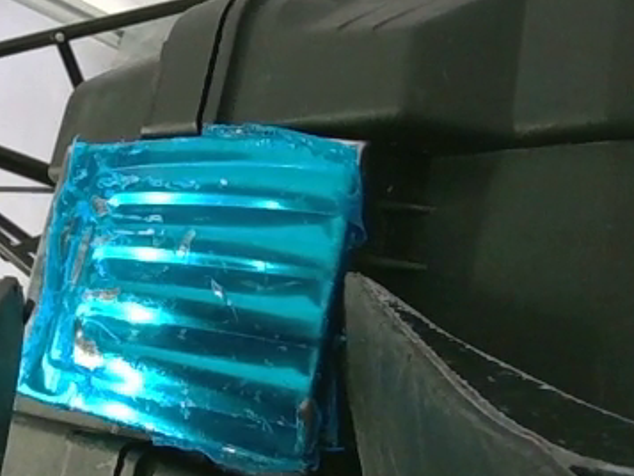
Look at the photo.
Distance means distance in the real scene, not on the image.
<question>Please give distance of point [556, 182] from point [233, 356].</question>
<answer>6.7 centimetres</answer>
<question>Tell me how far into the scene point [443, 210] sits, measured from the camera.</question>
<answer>15.5 centimetres</answer>
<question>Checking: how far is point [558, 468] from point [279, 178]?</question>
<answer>9.4 centimetres</answer>
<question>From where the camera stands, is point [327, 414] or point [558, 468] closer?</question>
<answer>point [558, 468]</answer>
